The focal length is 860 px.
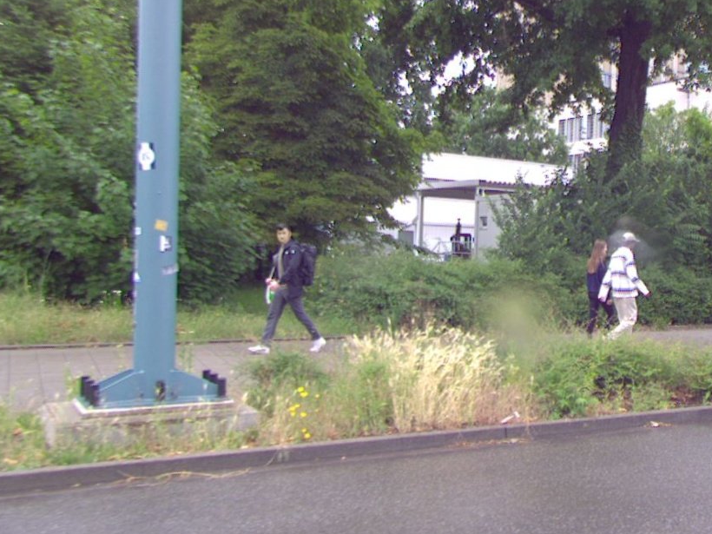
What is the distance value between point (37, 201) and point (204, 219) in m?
2.53

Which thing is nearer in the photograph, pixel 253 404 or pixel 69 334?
pixel 253 404

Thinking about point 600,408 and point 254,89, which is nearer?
point 600,408

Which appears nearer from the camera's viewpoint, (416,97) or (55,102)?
(55,102)

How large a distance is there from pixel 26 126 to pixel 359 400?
8.95 meters

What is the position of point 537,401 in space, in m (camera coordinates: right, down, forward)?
(1.74, 1.25, 8.10)

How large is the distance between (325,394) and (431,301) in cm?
706

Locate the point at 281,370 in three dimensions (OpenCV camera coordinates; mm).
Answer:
(-645, 920, 8215)

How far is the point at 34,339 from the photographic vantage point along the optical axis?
42.1ft

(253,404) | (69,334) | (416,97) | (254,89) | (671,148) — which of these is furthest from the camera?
(416,97)

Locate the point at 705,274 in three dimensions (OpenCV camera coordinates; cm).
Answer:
(725, 15, 1698)

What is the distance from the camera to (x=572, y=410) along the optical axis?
26.7 feet

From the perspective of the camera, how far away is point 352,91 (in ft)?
81.6

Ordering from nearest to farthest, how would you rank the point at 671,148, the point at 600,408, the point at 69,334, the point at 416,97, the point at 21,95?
the point at 600,408
the point at 69,334
the point at 21,95
the point at 671,148
the point at 416,97

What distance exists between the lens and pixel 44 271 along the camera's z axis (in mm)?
16265

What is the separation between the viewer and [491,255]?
1515cm

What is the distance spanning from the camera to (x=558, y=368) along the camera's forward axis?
8.48 metres

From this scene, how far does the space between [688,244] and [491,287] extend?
5196mm

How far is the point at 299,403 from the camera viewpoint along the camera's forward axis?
7.34 meters

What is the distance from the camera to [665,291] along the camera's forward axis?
16117 millimetres

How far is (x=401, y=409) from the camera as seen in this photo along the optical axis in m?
7.64

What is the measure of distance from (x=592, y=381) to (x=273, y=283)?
4826 mm

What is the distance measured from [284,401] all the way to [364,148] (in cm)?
2028
